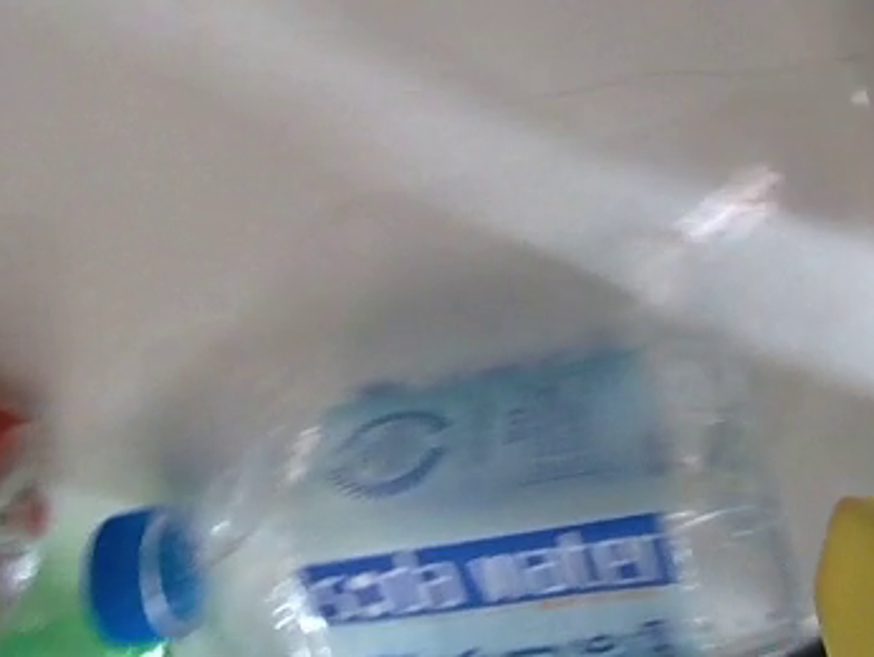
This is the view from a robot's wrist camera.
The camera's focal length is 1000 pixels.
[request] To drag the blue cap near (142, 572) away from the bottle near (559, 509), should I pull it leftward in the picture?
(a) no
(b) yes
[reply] b
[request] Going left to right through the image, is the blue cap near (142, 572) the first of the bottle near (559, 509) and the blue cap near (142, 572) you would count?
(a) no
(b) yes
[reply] b
